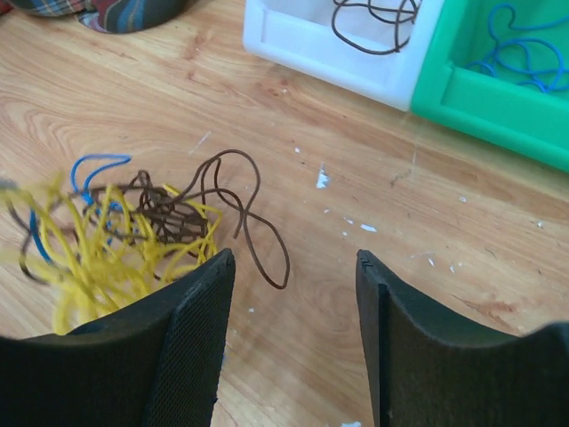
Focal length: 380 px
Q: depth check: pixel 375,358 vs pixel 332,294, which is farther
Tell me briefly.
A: Between pixel 375,358 and pixel 332,294, the object deeper in the scene is pixel 332,294.
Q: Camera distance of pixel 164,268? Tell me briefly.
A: Relative to the camera, pixel 164,268 sits at a depth of 22.9 cm.
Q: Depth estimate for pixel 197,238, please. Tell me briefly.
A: The camera sees pixel 197,238 at a depth of 22.6 cm.
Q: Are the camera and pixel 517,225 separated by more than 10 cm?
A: Yes
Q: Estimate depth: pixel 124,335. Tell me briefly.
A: Seen from the camera, pixel 124,335 lies at a depth of 7.0 cm.
